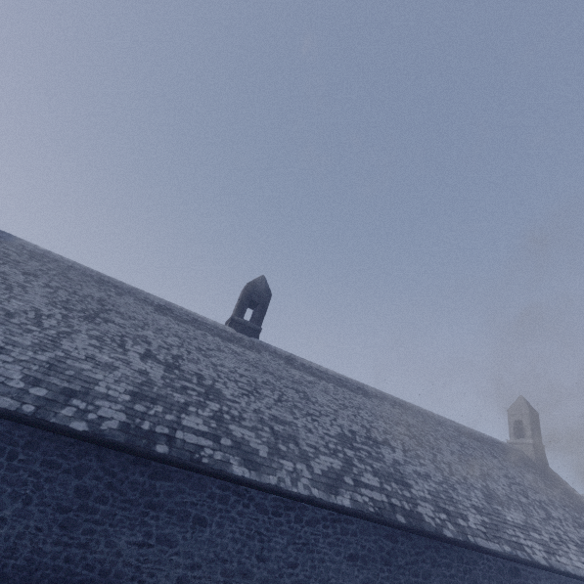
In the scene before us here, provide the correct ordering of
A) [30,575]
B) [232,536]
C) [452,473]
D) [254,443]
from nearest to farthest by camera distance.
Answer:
[30,575] → [232,536] → [254,443] → [452,473]

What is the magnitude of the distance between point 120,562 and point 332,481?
5.98 meters

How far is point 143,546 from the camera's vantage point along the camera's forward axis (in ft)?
24.1

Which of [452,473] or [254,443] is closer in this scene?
[254,443]

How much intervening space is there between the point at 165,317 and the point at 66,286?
160 inches

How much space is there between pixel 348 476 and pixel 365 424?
443 cm

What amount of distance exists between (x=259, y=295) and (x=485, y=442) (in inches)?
697

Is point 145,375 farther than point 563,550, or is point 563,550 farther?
point 563,550

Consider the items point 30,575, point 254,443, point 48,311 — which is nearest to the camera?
point 30,575

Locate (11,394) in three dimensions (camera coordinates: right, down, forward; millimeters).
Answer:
(-6642, 2461, 7523)

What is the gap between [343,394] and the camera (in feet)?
55.2

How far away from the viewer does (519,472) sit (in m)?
18.4

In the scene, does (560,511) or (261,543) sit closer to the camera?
(261,543)

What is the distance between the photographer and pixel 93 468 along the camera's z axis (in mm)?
7506

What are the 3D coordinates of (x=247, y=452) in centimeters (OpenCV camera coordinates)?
(-133, 490, 949)

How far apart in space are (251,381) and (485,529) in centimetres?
1069

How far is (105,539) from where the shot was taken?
281 inches

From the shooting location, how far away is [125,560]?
714 centimetres

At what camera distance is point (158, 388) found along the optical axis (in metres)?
10.1

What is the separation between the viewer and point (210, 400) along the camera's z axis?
35.6 ft

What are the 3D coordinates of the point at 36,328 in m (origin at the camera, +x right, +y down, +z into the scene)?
(-7.92, 1.16, 9.86)

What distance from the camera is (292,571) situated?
8368 millimetres

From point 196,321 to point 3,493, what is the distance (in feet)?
32.0
